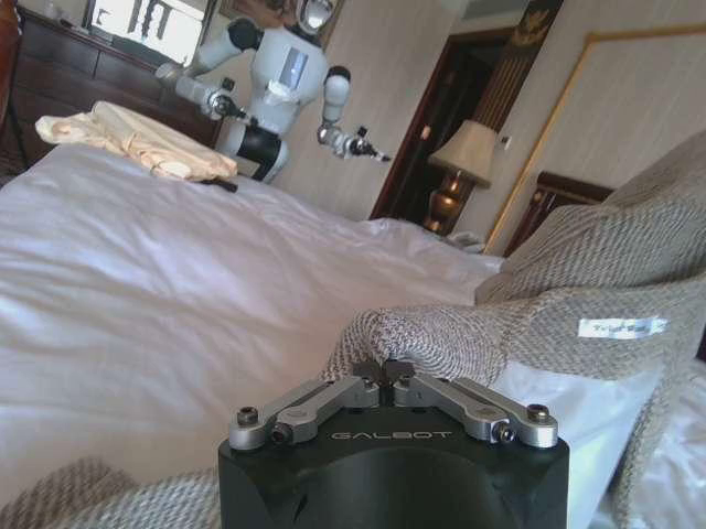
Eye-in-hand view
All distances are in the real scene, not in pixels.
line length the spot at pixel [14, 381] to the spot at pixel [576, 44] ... 3023 millimeters
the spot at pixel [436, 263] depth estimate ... 1467 millimeters
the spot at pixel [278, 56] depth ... 1650 millimeters
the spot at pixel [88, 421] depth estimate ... 290 millimeters
